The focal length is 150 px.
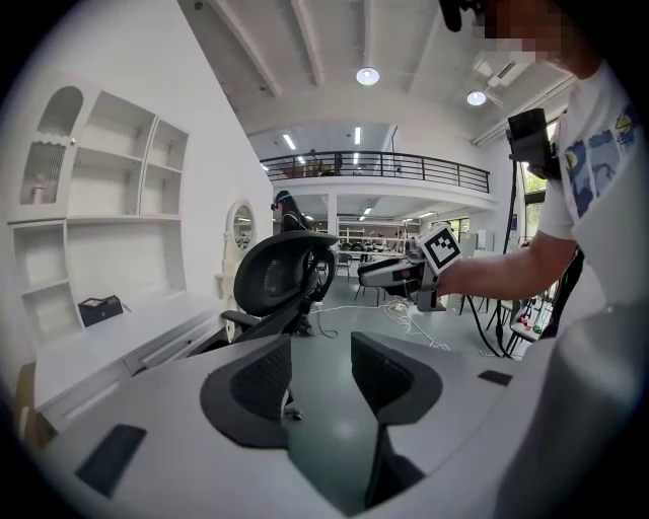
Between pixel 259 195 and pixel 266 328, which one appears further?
pixel 259 195

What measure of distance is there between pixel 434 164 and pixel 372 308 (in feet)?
15.462

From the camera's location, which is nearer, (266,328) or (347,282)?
(266,328)

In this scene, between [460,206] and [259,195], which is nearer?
[259,195]

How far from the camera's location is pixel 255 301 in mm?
243

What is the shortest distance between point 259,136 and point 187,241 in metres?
6.000

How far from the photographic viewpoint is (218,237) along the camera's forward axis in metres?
1.383

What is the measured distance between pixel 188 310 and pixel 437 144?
6871mm

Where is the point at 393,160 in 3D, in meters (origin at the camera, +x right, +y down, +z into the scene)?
(2.175, -2.970, 3.934)

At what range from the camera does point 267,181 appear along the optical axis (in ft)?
7.653

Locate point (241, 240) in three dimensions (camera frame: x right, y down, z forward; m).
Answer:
(-1.013, -0.218, 1.785)

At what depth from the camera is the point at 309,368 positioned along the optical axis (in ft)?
3.911

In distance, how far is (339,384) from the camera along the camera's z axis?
1011 mm

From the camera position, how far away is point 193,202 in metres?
1.020

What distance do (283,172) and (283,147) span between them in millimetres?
1945

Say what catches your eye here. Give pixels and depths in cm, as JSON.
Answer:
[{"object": "chair", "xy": [279, 275], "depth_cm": 28.7}]

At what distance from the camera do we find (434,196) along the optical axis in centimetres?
355.0

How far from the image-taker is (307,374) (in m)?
1.120
